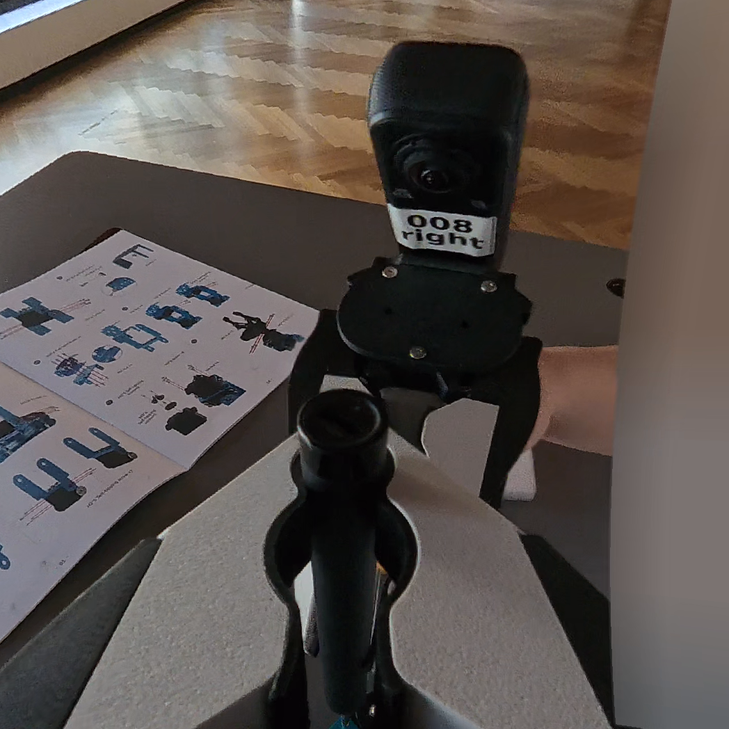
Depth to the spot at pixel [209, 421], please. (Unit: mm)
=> 427 mm
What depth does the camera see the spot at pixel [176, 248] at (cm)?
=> 61.8 cm
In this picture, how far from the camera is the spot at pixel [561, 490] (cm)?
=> 39.2 cm
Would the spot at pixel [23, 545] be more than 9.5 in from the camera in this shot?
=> Yes
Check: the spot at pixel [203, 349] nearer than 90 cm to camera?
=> Yes
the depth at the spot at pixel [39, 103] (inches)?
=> 152.9 in
